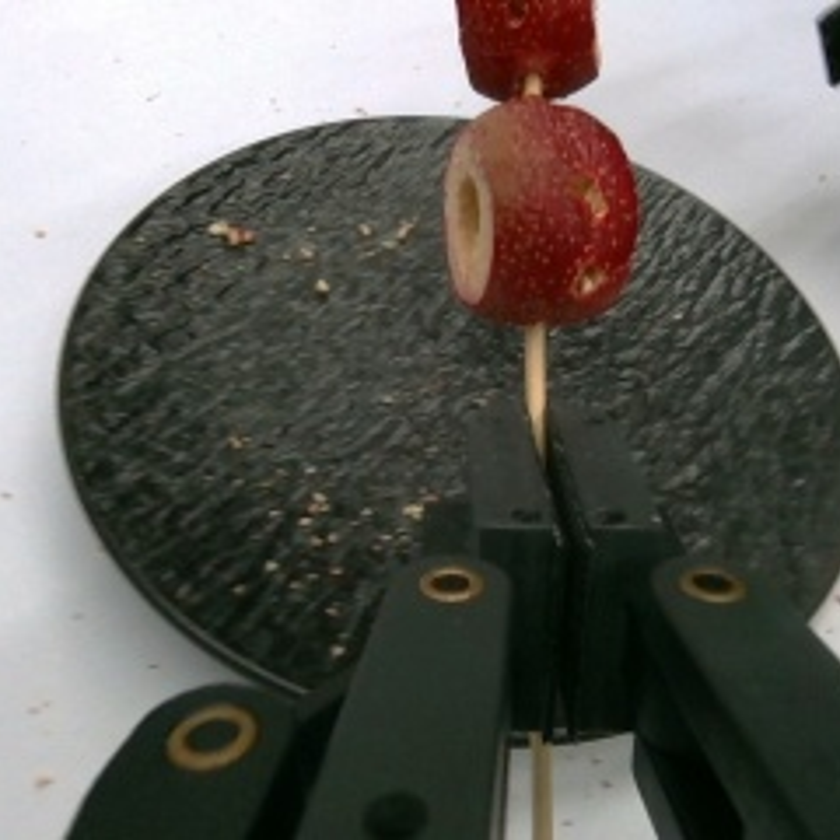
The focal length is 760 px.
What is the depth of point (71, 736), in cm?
15.3
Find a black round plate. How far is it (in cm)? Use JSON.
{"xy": [281, 365], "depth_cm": 20.4}
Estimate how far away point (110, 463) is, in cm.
16.8
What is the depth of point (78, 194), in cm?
25.2
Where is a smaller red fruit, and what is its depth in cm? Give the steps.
Location: (540, 180)
Edges: (542, 99), (542, 320)
Size in pixels = 320 - 99 = 221 px
Real size ~ 2.4 cm
Depth = focal length * real size / size in pixels = 760 * 2.4 / 221 = 8.3 cm
